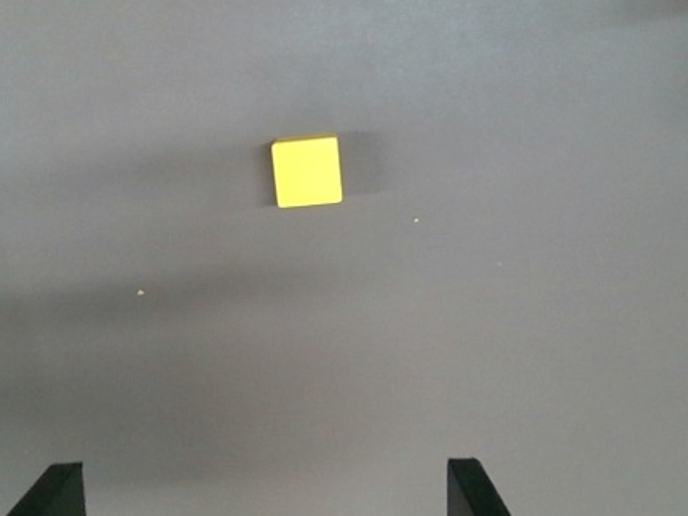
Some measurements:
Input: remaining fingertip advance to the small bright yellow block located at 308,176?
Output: Depth-wise, along the approach, the small bright yellow block located at 308,176 lies in front of the fingers by 313 millimeters.
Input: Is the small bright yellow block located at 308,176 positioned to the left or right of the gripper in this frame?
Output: Aligning the TCP with the small bright yellow block located at 308,176 requires a shift to the right.
